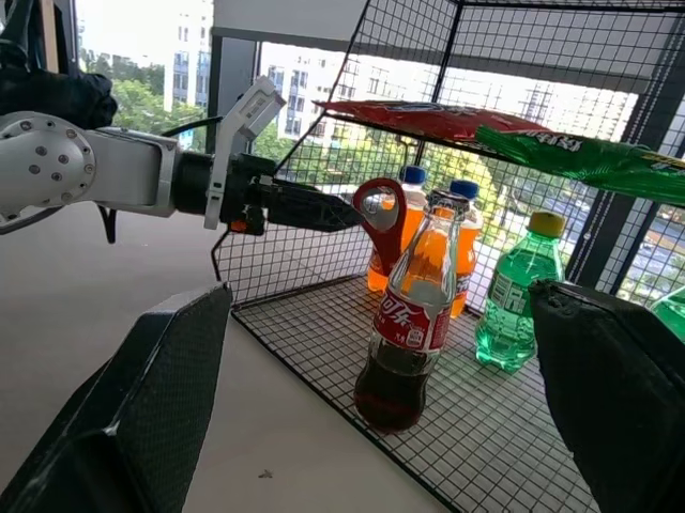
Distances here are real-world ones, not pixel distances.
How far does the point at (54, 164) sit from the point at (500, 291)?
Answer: Around 36.3 cm, point to point.
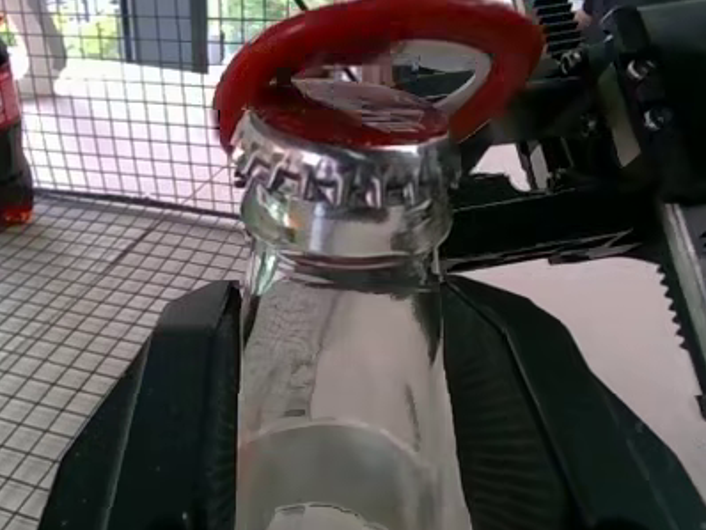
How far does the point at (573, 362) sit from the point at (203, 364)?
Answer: Around 4.1 cm, point to point.
